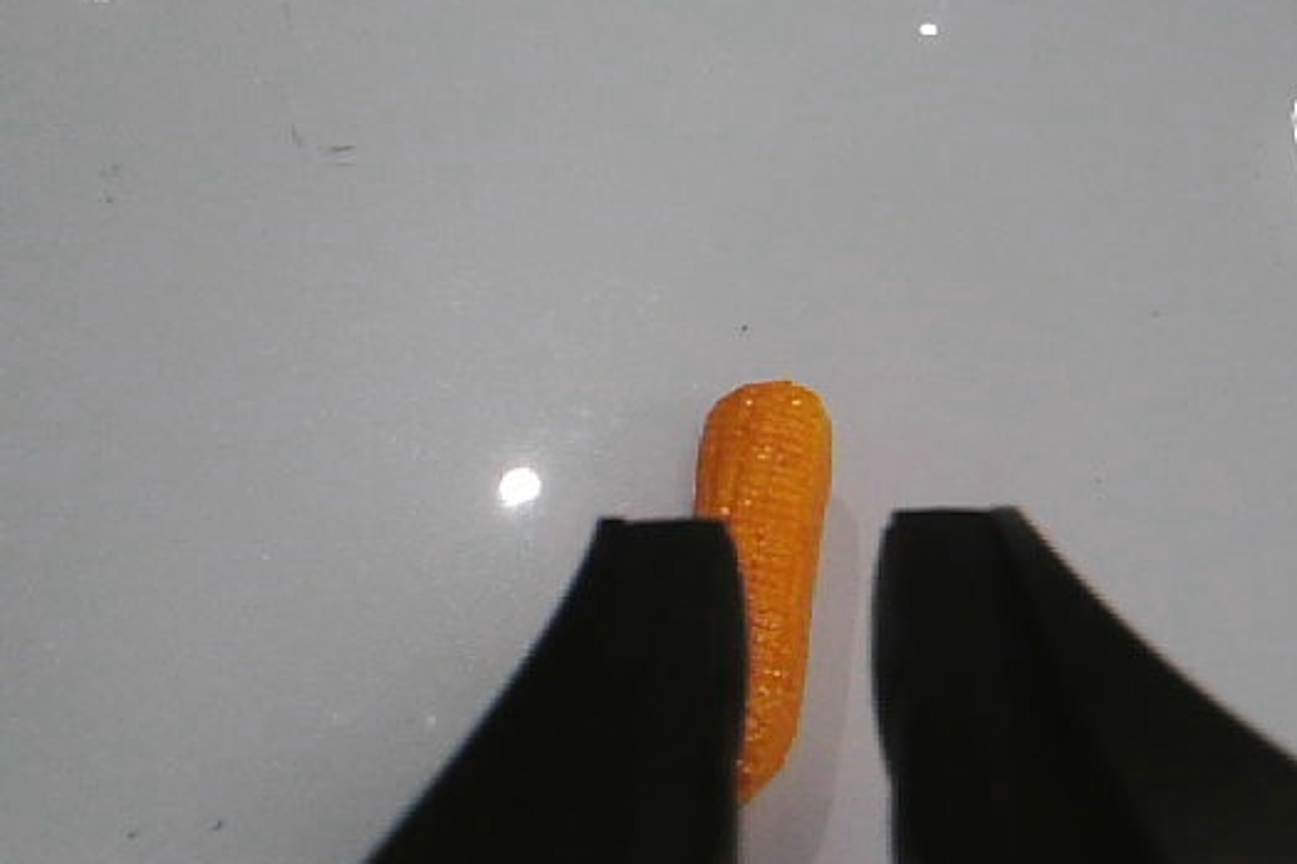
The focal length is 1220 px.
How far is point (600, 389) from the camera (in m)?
0.45
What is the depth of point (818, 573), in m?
0.41
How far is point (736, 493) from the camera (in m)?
0.37
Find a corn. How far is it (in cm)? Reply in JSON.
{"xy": [768, 432], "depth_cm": 38.8}
